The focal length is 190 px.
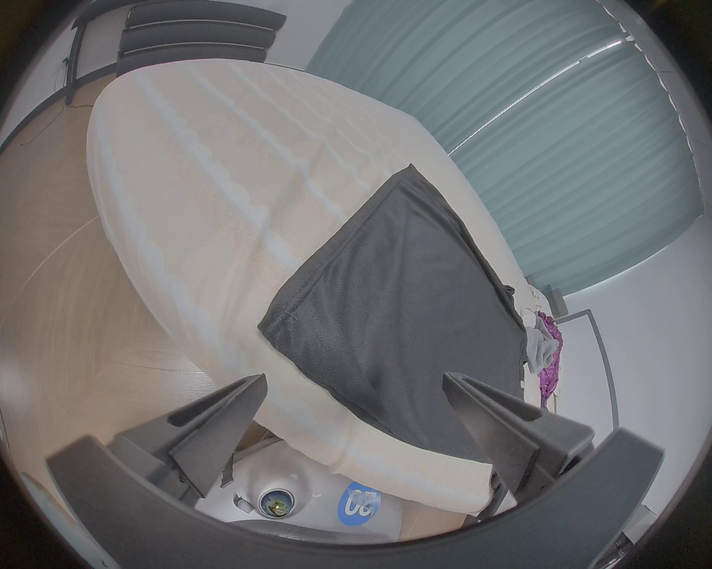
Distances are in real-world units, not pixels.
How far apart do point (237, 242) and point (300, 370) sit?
9.8 cm

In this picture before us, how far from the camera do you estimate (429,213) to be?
31.6 cm

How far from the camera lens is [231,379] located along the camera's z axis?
10.3 centimetres

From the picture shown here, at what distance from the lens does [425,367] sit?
17.8cm

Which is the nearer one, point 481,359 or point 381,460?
point 381,460

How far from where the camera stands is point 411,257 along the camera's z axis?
227 millimetres

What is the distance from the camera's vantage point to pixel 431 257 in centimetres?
26.0

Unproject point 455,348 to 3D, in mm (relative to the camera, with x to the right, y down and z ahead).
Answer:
(127, 82, 222)

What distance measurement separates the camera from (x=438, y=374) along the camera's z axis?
187mm

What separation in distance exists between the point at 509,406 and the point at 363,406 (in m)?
0.104

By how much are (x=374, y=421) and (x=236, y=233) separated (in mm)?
175

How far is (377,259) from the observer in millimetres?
187

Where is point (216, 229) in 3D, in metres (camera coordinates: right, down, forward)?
(-0.096, -0.038, 0.112)

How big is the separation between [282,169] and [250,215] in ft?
0.221

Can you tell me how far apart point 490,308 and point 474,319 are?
0.362 ft

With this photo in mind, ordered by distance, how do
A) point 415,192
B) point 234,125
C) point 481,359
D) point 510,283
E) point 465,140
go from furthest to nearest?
point 465,140
point 510,283
point 415,192
point 481,359
point 234,125

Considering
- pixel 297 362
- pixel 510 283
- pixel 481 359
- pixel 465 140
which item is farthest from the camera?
pixel 465 140

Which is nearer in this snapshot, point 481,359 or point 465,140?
point 481,359

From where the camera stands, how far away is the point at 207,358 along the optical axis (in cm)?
10.0

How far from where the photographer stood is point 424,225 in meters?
0.281

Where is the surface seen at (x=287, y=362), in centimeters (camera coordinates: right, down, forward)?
(-4.5, 5.2, 11.9)

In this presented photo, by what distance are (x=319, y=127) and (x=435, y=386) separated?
368 millimetres

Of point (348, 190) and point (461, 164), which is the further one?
point (461, 164)
